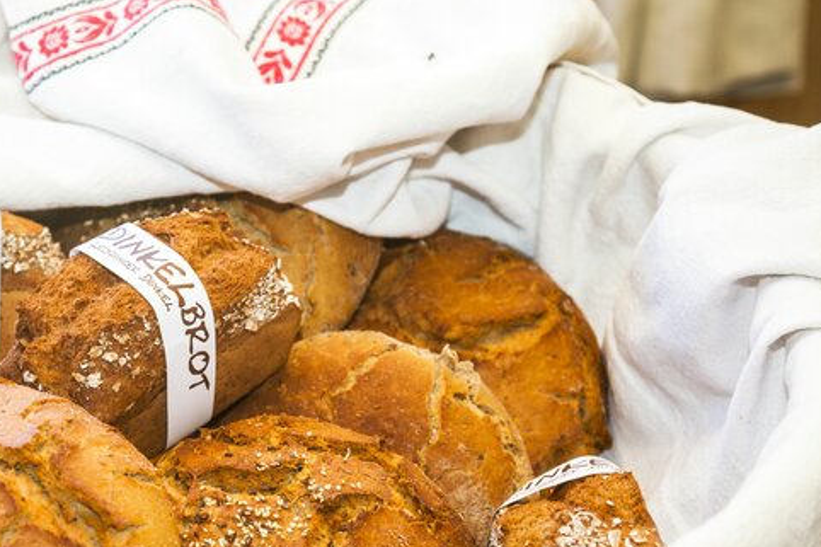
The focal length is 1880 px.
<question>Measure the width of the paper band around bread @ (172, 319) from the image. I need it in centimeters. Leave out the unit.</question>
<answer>3.6</answer>
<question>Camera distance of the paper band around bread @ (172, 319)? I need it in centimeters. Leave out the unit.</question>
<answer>113.3</answer>
